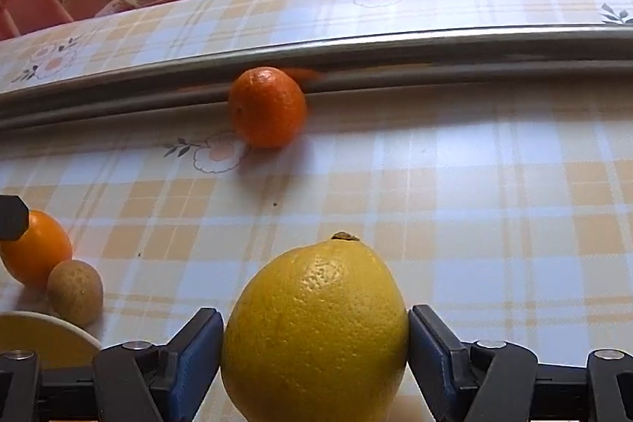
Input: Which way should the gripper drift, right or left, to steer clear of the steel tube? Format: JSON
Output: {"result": "left"}
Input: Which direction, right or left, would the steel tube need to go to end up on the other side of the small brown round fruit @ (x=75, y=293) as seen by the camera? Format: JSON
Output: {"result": "left"}
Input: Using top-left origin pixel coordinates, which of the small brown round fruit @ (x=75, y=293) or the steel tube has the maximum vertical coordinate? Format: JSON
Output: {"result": "the small brown round fruit"}
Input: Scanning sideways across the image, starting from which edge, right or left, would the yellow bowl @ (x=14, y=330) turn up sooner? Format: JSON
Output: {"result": "left"}
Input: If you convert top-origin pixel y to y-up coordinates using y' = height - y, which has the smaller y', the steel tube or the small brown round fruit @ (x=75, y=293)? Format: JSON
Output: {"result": "the small brown round fruit"}
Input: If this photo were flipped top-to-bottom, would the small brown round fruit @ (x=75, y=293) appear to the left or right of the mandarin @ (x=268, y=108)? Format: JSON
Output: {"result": "left"}
